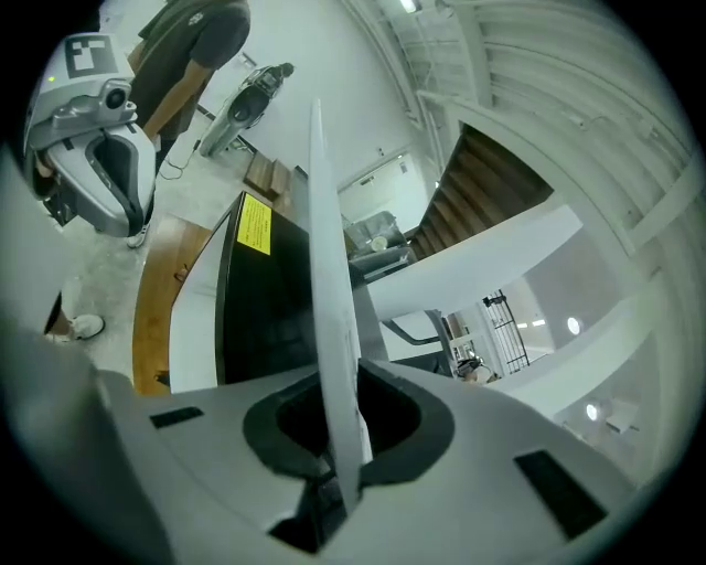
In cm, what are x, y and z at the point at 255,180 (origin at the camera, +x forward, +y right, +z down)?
(193.0, -134.4, -138.1)

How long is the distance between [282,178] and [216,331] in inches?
118.36

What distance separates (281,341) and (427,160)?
424.1cm

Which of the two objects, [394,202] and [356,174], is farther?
[394,202]

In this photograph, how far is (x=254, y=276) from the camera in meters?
0.150

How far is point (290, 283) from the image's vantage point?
0.197m

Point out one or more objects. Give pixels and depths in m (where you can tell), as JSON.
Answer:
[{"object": "shelf", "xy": [329, 277]}, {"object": "fridge", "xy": [259, 313], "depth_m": 0.140}]

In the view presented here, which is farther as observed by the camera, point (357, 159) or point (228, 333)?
point (357, 159)

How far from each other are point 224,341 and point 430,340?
4.248ft

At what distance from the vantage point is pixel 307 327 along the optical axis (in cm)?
18.9

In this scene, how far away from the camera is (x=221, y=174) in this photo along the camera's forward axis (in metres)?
1.597

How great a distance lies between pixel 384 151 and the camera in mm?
2795

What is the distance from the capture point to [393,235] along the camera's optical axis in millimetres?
2233

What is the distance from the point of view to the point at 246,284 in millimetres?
139

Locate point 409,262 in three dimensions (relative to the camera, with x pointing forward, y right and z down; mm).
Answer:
(1134, 409, -122)

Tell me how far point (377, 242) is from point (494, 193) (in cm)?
158.9

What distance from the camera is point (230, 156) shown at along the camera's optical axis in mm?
1779

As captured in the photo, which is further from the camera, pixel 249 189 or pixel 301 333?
pixel 249 189
